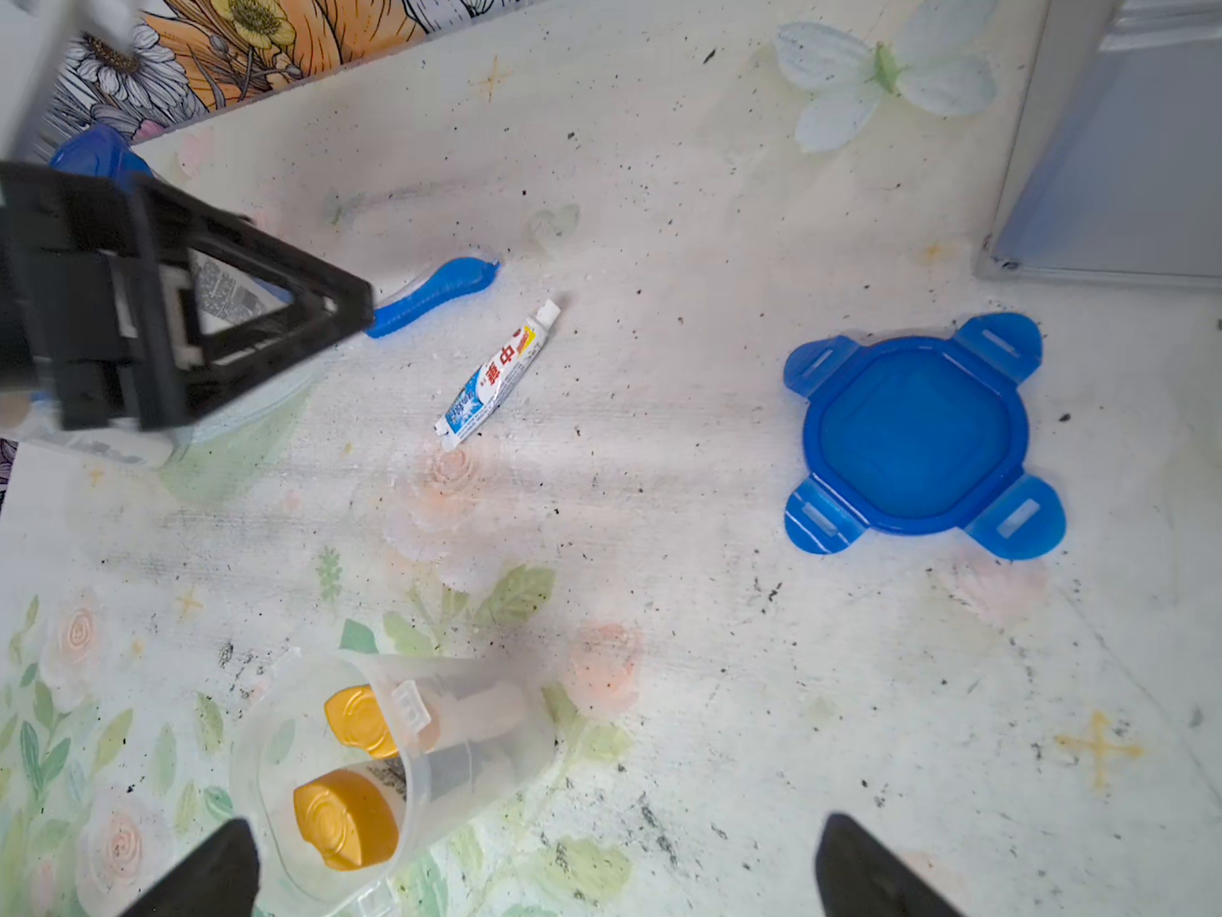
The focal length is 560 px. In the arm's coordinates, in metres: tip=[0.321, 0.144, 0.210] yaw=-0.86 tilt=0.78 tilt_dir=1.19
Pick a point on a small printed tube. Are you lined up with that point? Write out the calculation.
Small printed tube: pixel (489, 387)
Where the gripper would land if lowered vertically: (705, 715)
Offset right in the picture ≈ -0.118 m
Offset up in the picture ≈ 0.176 m
Picture right, in the arm's axes = (cos(yaw), sin(yaw)) = (cos(-0.86), sin(-0.86)) = (0.652, -0.758)
Picture up, in the arm's axes = (-sin(yaw), cos(yaw)) = (0.758, 0.652)
Move = offset right * picture right + offset up * picture up = -0.118 * (0.652, -0.758) + 0.176 * (0.758, 0.652) = (0.056, 0.204) m
Target = tip + move = (0.321, 0.144) + (0.056, 0.204) = (0.377, 0.348) m
Distance to move = sqrt(0.056^2 + 0.204^2) = 0.212 m
Lined up (within 0.02 m)? 0.212 >= 0.02, so no
